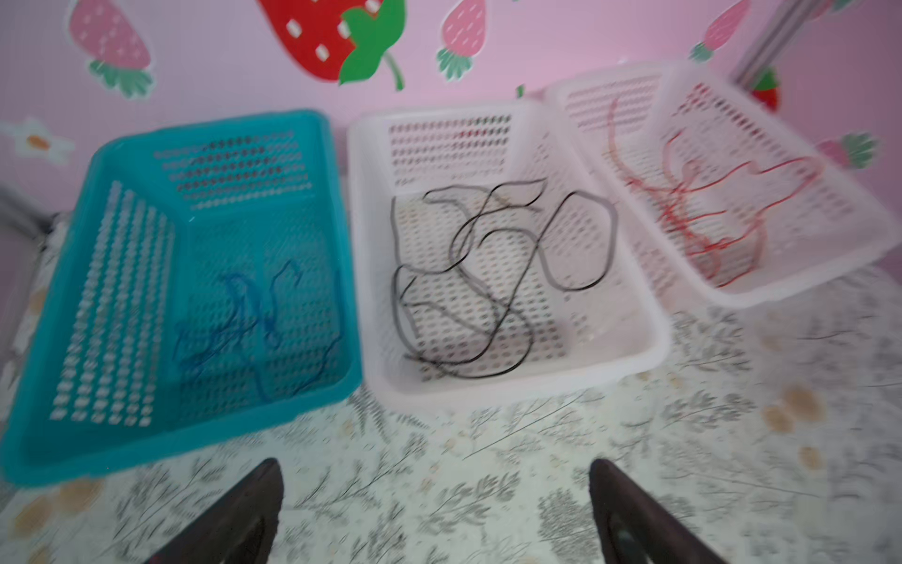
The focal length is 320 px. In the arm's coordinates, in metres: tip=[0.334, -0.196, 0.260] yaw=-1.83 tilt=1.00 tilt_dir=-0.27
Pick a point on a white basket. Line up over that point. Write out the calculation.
White basket: pixel (602, 330)
Where the gripper would land: (431, 491)
Offset right in the image ~ 0.176 m
Offset up in the image ~ 0.132 m
Image right, in the arm's axes = (cos(yaw), sin(yaw)) = (cos(-1.83), sin(-1.83)) = (-0.256, -0.967)
Image up, in the arm's axes = (-sin(yaw), cos(yaw)) = (0.967, -0.256)
Move = offset right * image right + offset up * image up = 0.176 * (-0.256, -0.967) + 0.132 * (0.967, -0.256) = (0.083, -0.204) m
Goal = tip + move = (0.334, -0.196) + (0.083, -0.204) = (0.417, -0.400) m
Length of the move = sqrt(0.083**2 + (-0.204)**2) = 0.220 m
Lined up before moving (within 0.02 m)? 0.220 >= 0.02, so no
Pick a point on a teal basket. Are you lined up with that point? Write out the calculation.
Teal basket: pixel (195, 337)
Where the gripper would land: (431, 491)
Offset right in the image ~ -0.274 m
Offset up in the image ~ 0.147 m
Image right, in the arm's axes = (cos(yaw), sin(yaw)) = (cos(-1.83), sin(-1.83)) = (-0.256, -0.967)
Image up, in the arm's axes = (-sin(yaw), cos(yaw)) = (0.967, -0.256)
Move = offset right * image right + offset up * image up = -0.274 * (-0.256, -0.967) + 0.147 * (0.967, -0.256) = (0.212, 0.227) m
Goal = tip + move = (0.334, -0.196) + (0.212, 0.227) = (0.546, 0.031) m
Length of the move = sqrt(0.212**2 + 0.227**2) = 0.311 m
Lined up (within 0.02 m)? 0.311 >= 0.02, so no
